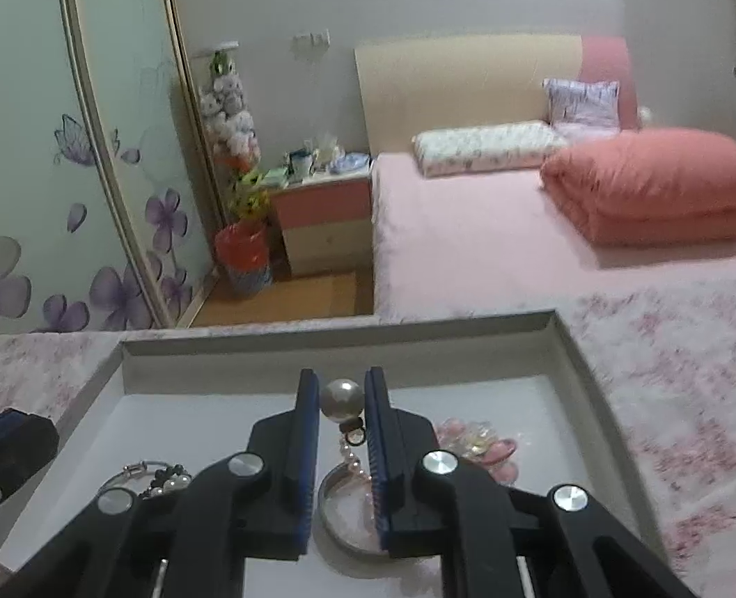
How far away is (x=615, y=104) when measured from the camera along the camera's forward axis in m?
1.770

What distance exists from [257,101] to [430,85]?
34.46 inches

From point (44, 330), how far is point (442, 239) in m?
1.188

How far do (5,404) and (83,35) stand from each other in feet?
4.633

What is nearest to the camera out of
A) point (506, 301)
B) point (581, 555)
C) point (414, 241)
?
point (581, 555)

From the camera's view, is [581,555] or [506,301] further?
[506,301]

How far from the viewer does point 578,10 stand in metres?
1.663

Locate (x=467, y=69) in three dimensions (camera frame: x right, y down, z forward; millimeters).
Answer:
(498, -1101, 1820)

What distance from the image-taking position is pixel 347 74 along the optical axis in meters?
1.908

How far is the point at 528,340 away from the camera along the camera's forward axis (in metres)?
0.270

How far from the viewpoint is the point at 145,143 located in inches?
60.52

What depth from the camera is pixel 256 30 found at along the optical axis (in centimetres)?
178.8

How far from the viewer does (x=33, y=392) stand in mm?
303

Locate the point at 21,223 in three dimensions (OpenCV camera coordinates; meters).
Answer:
(-0.971, -0.201, 0.901)

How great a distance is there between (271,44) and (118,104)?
0.875m

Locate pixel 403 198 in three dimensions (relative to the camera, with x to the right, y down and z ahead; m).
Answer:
(0.130, -0.362, 1.511)

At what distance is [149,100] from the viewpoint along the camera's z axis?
155.5cm

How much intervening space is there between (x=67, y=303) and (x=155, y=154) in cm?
83.7

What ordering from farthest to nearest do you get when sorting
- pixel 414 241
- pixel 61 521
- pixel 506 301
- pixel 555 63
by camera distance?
1. pixel 555 63
2. pixel 414 241
3. pixel 506 301
4. pixel 61 521

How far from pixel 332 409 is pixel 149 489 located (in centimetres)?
16.9

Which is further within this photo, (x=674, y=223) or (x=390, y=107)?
(x=390, y=107)

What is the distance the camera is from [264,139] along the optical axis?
2074mm

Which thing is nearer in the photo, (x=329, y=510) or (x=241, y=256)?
(x=329, y=510)
